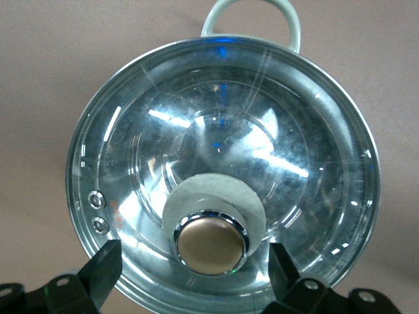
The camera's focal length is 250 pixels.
Checking alignment with the tan knob at (210, 243): does the arm go left or right?
Right
What is the distance between the camera and the tan knob at (210, 243)?
5 in
